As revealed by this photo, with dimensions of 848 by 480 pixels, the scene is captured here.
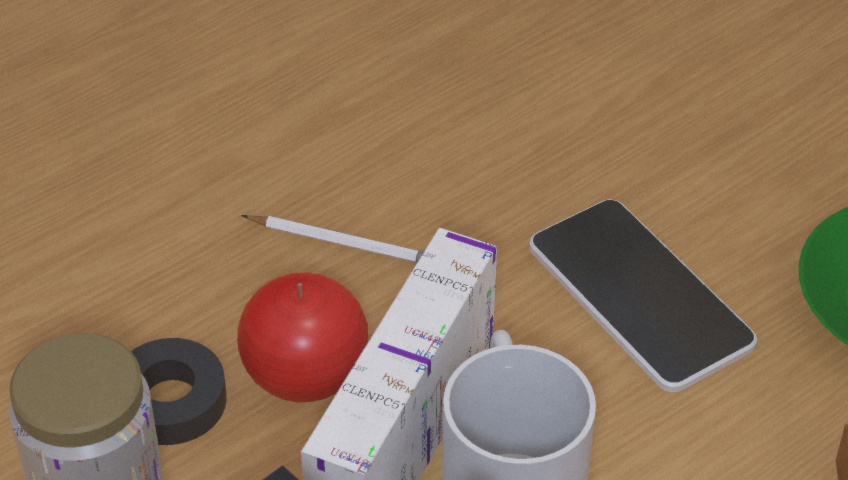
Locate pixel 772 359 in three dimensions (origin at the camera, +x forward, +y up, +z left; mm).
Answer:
(1143, -73, -213)

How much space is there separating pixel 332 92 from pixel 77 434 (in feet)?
1.432

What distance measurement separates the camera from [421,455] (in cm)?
106.6

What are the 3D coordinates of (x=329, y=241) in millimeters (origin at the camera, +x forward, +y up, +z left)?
(1207, -1, 61)

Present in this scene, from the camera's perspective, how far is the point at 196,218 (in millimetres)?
1225

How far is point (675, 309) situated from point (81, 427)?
39.8cm

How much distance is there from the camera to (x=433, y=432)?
1076 millimetres

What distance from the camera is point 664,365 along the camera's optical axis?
112.9 cm

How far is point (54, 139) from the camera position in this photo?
4.189 feet

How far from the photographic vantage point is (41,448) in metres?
0.952

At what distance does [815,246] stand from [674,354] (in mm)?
123

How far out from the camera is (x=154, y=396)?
3.680ft

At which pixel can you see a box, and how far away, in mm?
[408, 368], 1018 mm

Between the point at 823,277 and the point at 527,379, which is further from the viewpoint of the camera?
the point at 823,277

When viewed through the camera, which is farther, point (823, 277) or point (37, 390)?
point (823, 277)

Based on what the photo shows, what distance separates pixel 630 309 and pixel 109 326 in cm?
32.3

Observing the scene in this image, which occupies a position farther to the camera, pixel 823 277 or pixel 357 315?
pixel 823 277

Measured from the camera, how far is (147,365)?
3.653ft

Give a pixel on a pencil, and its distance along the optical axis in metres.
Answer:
(337, 238), 1.204 metres
